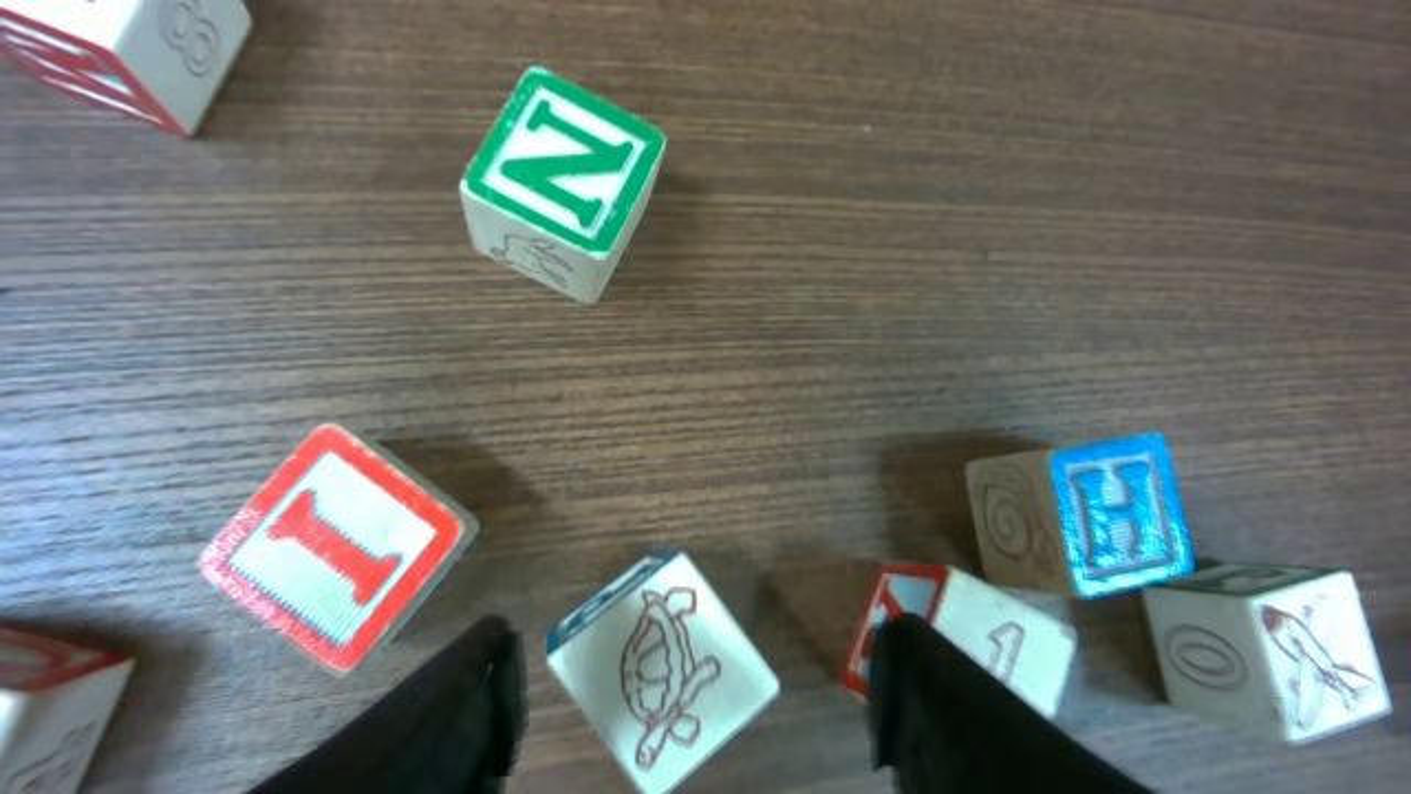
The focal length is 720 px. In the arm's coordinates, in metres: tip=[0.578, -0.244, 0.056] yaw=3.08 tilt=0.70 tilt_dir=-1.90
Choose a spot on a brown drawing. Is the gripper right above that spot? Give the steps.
Brown drawing: at (669, 676)
Where the gripper would land: (664, 628)
Gap right in the image ≈ 0.001 m
Gap up in the image ≈ -0.008 m
Image right, in the arm's axes = (cos(yaw), sin(yaw)) = (cos(3.08), sin(3.08)) = (-0.998, 0.062)
Image up, in the arm's axes = (-sin(yaw), cos(yaw)) = (-0.062, -0.998)
Move = gap right · image right + gap up · image up = 0.001 · (-0.998, 0.062) + (-0.008) · (-0.062, -0.998) = (-0.001, 0.008) m
Goal = tip + move = (0.578, -0.244) + (-0.001, 0.008) = (0.577, -0.236) m
Length of the move = √((-0.001)² + 0.008²) = 0.008 m
Lined up (within 0.02 m)? 0.008 < 0.02, so yes
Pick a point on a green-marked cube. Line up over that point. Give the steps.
Green-marked cube: at (561, 175)
Where the gripper would land: (664, 628)
Gap right in the image ≈ -0.021 m
Gap up in the image ≈ 0.082 m
Image right, in the arm's axes = (cos(yaw), sin(yaw)) = (cos(3.08), sin(3.08)) = (-0.998, 0.062)
Image up, in the arm's axes = (-sin(yaw), cos(yaw)) = (-0.062, -0.998)
Move = gap right · image right + gap up · image up = -0.021 · (-0.998, 0.062) + 0.082 · (-0.062, -0.998) = (0.016, -0.083) m
Goal = tip + move = (0.578, -0.244) + (0.016, -0.083) = (0.594, -0.327) m
Length of the move = √(0.016² + (-0.083)²) = 0.085 m
Lined up to begin with (within 0.02 m)? 0.085 ≥ 0.02, so no
